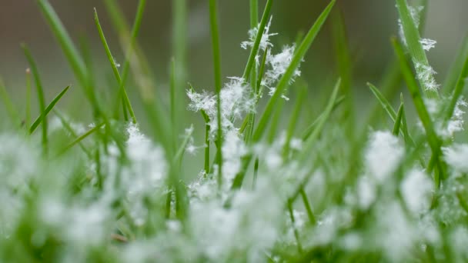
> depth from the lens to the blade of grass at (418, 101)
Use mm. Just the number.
173
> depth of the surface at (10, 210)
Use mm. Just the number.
166
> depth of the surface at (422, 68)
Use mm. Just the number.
222
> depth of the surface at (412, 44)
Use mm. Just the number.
224
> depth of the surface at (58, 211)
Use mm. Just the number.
155
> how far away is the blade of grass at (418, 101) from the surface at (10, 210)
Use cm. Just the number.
9.7
